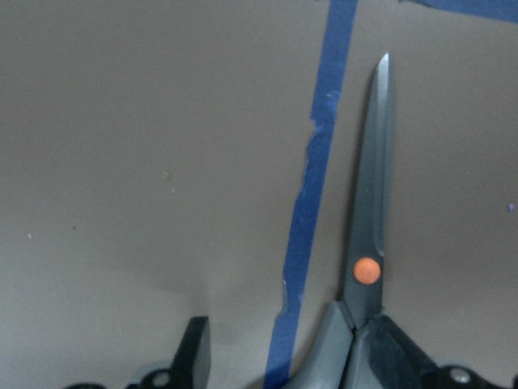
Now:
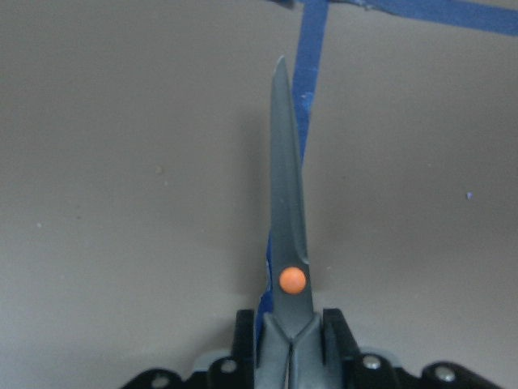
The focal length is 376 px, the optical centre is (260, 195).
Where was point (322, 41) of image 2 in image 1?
[350, 35]
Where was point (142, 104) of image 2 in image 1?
[149, 101]
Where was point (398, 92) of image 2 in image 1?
[434, 92]
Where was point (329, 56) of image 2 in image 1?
[358, 51]
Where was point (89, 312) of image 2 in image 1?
[83, 335]
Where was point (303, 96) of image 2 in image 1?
[328, 94]
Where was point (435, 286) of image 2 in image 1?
[472, 309]
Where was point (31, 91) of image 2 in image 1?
[25, 85]
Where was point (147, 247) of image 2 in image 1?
[151, 262]
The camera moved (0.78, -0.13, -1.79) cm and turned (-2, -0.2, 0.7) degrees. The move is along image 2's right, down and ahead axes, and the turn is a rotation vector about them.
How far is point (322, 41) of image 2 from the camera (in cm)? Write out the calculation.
Match in image 1: (350, 35)
Lens distortion: small
Without the rotation = (350, 35) rotated by (2, 0.2, -0.7) degrees = (351, 18)
Shift in x = 351 - 322 = 29 px
Pixels from centre = 351 - 260 = 91 px
Depth = (focal length * move right - pixels from centre * move ahead) / shift = (376 * 0.78 - 91 * (-1.79)) / 29 = (293.28 - (-162.89)) / 29 = 456.17 / 29 = 15.7 cm
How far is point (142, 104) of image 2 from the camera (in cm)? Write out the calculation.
Match in image 1: (149, 101)
Lens distortion: small
Without the rotation = (149, 101) rotated by (2, 0.2, -0.7) degrees = (148, 88)
Shift in y = 88 - 104 = -16 px
Pixels from centre = 88 - 195 = -107 px
Depth = (focal length * move down - pixels from centre * move ahead) / shift = (376 * (-0.13) - (-107) * (-1.79)) / (-16) = (-48.88 - 191.53) / (-16) = -240.41 / (-16) = 15.0 cm
